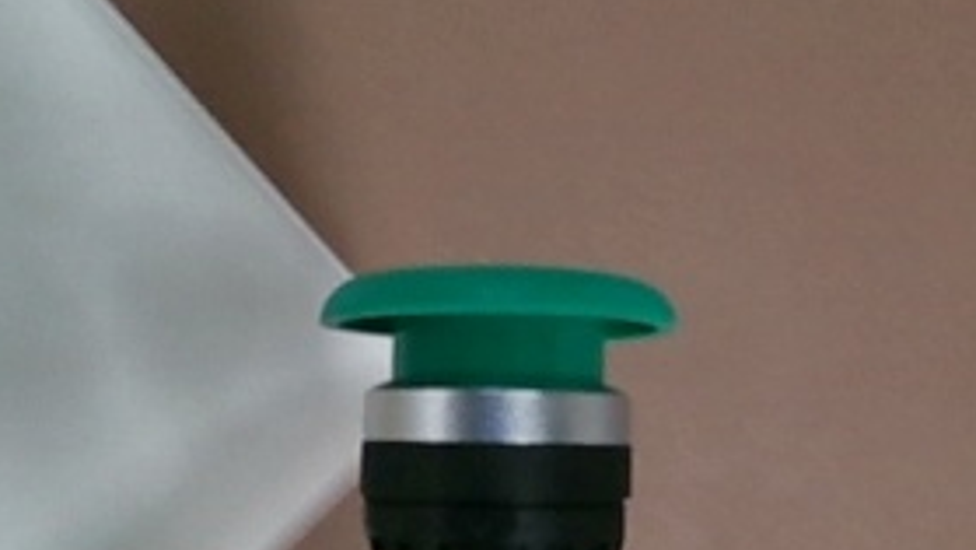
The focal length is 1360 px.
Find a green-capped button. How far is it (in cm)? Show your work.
Position in the image: (501, 324)
Edge pixels: (334, 327), (669, 327)
Size in the image = 669 − 334 = 335 px
Actual size ≈ 3.5 cm
Depth = focal length × actual size ÷ size in the image = 1360 × 3.5 ÷ 335 = 14.2 cm
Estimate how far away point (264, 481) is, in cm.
30.9
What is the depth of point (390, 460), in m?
0.134
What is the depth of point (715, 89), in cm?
39.9
